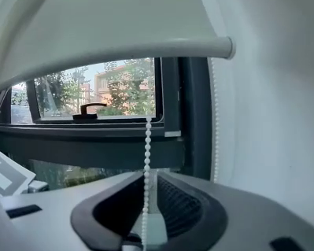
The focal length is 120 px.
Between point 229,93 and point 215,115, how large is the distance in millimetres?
48

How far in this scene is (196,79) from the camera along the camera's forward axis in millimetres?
189

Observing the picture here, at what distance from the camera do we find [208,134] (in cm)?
19.8

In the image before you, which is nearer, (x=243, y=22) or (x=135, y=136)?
(x=243, y=22)

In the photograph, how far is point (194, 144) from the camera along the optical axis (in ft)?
0.657

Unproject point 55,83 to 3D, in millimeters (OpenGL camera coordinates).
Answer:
(-482, 188, -432)

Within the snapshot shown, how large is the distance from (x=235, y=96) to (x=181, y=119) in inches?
4.48

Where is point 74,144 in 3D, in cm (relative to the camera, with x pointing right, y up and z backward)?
(-18.9, -4.8, -24.3)

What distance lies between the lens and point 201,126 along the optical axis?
19.6cm

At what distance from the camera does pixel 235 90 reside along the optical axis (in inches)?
5.33

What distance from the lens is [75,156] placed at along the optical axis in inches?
9.68

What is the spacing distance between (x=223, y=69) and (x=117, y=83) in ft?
1.319

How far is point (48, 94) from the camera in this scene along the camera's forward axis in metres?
0.441

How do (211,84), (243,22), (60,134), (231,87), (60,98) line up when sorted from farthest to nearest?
(60,98), (60,134), (211,84), (231,87), (243,22)

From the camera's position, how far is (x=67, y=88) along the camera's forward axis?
438mm

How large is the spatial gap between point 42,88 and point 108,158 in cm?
56.3

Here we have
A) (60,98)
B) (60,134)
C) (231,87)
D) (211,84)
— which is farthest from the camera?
(60,98)

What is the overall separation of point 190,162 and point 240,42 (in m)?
0.204

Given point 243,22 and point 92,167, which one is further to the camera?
point 92,167

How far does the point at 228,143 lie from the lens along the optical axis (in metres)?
0.160

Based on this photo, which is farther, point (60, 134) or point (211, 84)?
point (60, 134)

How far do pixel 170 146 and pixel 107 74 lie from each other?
387mm

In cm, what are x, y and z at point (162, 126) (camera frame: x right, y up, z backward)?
(1.2, -0.2, -24.9)
